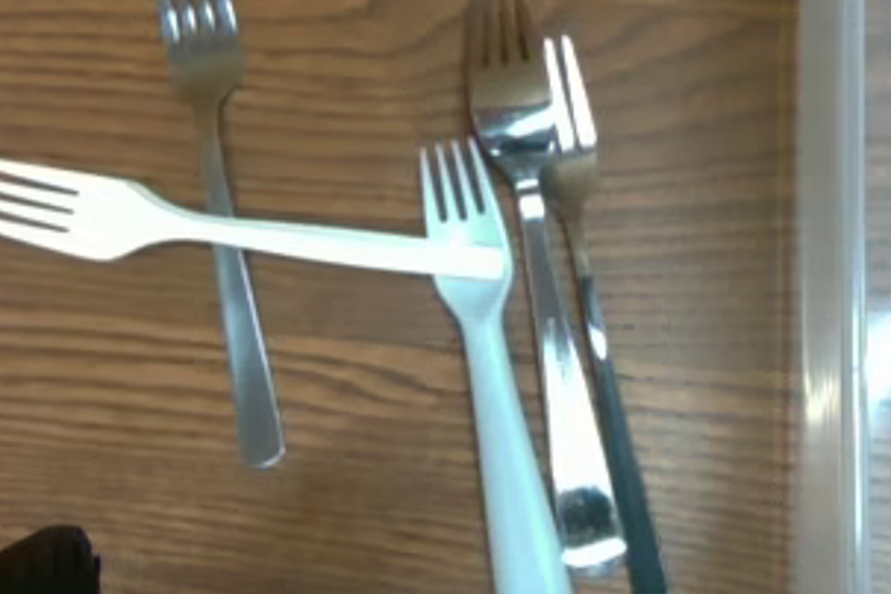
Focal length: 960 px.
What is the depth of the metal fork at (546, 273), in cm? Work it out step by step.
Actual size ≈ 18.6 cm
Endpoints: (492, 3), (605, 568)
Apparent size = √((605 - 492)² + (568 - 3)²) = 576 px
Distance = focal length · actual size / apparent size = 960 · 18.6 / 576 = 31.0 cm
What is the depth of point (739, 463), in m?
0.291
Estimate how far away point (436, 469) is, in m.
0.290
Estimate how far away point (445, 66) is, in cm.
32.2
